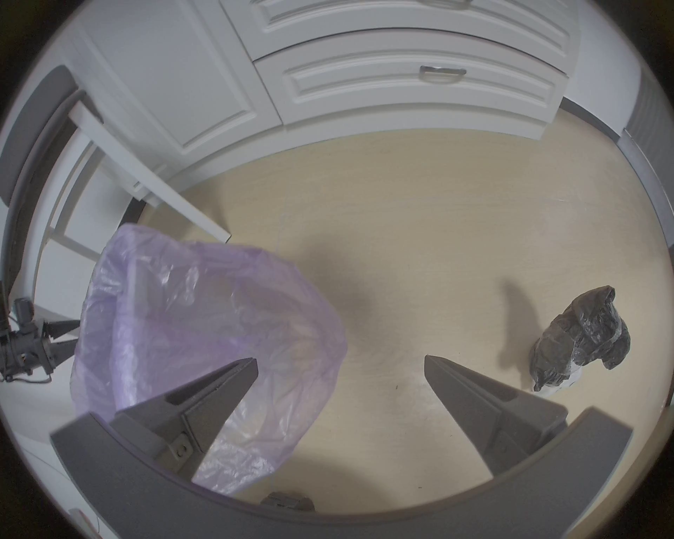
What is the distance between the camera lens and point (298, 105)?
342mm

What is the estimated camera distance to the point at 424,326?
0.804 ft

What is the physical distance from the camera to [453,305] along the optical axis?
244 mm

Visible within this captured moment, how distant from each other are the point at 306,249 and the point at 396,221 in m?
0.172

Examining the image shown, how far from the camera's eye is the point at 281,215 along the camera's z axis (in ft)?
1.255

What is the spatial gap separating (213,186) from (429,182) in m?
0.644

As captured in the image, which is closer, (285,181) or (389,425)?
(389,425)

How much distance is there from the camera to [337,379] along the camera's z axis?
0.249 meters

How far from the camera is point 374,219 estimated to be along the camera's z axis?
1.070ft

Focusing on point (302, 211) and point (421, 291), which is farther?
point (302, 211)

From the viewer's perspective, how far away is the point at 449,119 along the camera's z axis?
34.8cm

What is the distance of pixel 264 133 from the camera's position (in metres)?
0.414

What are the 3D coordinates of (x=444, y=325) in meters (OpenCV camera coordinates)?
(0.159, 0.082, 0.238)

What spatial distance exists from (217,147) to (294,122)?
25.3 centimetres

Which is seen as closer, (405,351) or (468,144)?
(405,351)

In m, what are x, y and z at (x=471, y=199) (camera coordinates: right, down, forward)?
(0.265, -0.138, 0.295)

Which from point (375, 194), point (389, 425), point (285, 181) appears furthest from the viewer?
point (285, 181)

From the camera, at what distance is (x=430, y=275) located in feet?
0.880

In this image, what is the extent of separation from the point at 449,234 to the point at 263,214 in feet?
1.287

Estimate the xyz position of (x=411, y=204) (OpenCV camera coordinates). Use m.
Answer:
(0.142, -0.125, 0.320)

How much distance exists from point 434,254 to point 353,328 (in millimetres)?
179

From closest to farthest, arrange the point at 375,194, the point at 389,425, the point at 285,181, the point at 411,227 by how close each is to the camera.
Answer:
the point at 389,425 < the point at 411,227 < the point at 375,194 < the point at 285,181

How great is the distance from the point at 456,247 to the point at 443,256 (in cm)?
3.2
